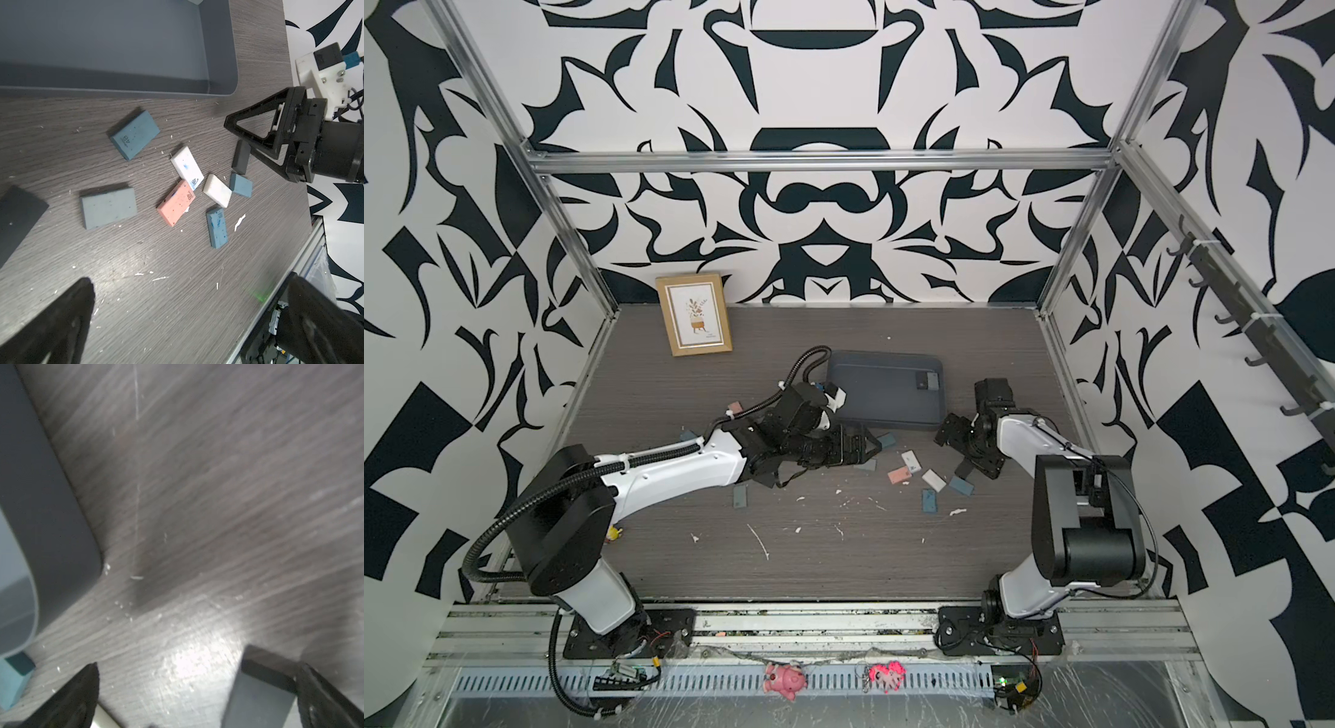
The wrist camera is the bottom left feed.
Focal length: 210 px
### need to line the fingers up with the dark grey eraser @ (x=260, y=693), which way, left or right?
Right, I think.

